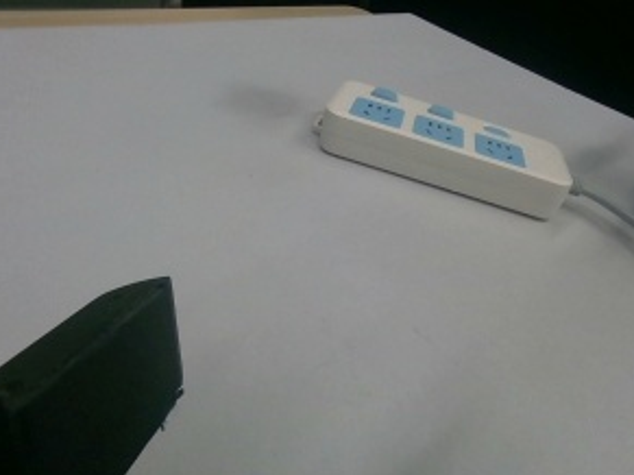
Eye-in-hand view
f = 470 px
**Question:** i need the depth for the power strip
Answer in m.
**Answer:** It's 0.296m away.

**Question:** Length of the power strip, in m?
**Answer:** 0.163m, roughly.

